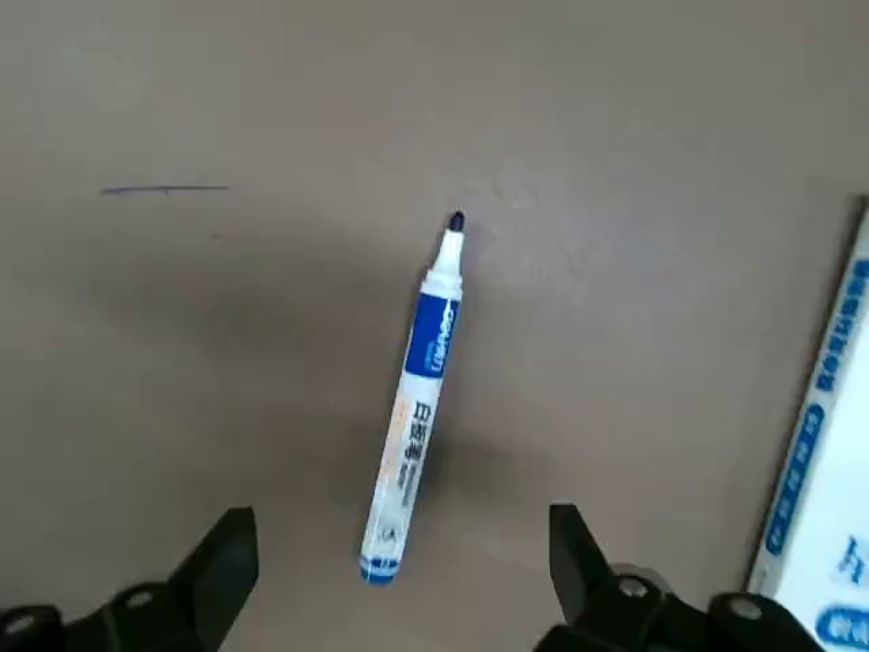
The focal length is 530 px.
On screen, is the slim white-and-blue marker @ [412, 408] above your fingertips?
Yes
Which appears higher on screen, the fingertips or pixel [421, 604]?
The fingertips
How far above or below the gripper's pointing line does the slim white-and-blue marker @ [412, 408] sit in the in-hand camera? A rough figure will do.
Up by 2 cm
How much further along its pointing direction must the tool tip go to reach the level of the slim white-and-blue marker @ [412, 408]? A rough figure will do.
3 cm
